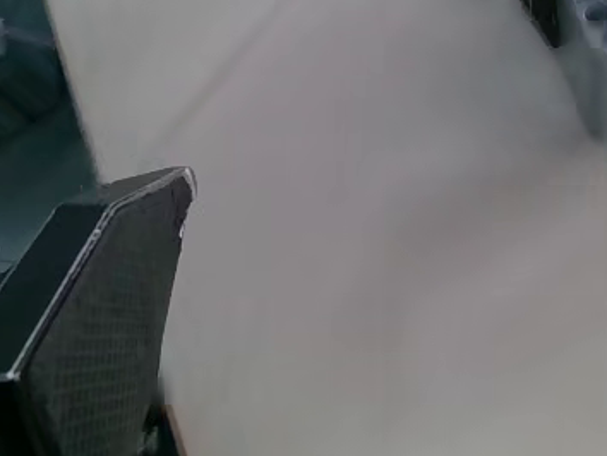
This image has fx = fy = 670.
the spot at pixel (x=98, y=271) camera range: 0.074 m
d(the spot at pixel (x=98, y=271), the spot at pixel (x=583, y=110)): 0.159 m
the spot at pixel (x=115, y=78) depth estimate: 0.288 m
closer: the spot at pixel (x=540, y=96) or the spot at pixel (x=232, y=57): the spot at pixel (x=540, y=96)
